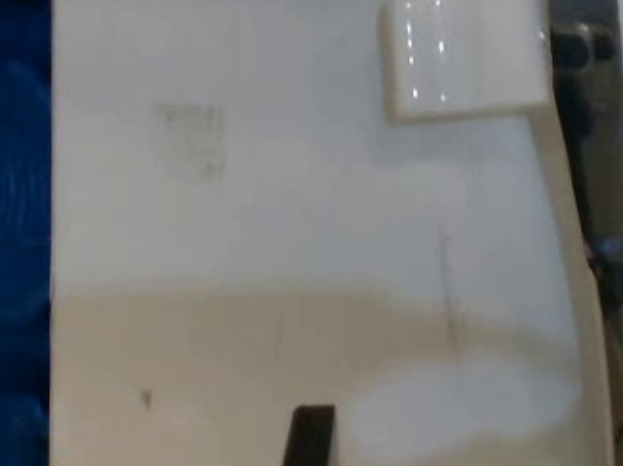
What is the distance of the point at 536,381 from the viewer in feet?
0.982

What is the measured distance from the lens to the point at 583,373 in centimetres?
29.7

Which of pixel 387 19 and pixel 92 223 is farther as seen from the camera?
pixel 92 223

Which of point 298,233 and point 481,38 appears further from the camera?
point 298,233

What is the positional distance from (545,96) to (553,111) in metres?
0.012

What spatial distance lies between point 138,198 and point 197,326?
0.038 metres

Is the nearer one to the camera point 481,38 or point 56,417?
point 481,38

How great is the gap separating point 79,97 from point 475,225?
111mm

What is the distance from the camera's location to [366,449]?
30.7 centimetres

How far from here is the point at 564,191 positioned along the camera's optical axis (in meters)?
0.295

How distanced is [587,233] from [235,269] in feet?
0.306

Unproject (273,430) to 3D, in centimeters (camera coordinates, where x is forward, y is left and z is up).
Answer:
(31.0, 1.0, -5.3)

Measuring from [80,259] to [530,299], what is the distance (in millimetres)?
121

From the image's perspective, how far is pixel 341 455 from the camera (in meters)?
0.308

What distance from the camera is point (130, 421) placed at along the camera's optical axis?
0.316 m

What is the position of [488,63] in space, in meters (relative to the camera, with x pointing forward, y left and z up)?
(0.282, -0.044, 0.042)

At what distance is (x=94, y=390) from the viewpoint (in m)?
0.317

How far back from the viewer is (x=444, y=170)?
300 mm

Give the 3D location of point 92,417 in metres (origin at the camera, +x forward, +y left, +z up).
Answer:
(0.318, 0.059, -0.050)

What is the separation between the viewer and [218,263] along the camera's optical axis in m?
0.310

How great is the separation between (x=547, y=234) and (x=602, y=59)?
1.92 inches
